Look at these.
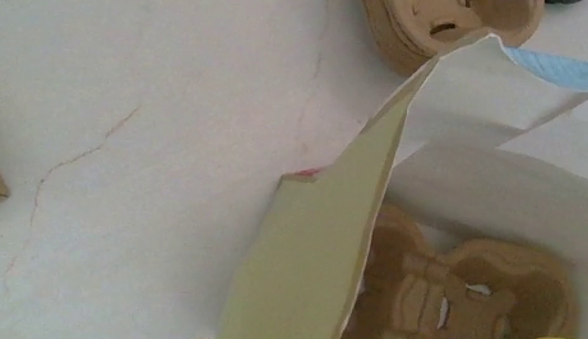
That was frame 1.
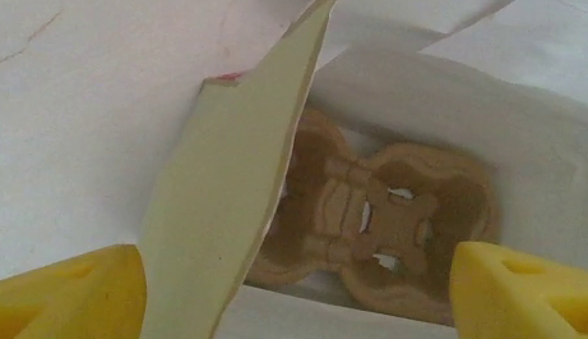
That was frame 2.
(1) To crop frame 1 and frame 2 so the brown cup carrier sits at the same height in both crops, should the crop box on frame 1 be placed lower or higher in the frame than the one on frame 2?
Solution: lower
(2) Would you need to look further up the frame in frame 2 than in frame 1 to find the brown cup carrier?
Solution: yes
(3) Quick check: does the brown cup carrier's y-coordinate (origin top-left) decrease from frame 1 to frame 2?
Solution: yes
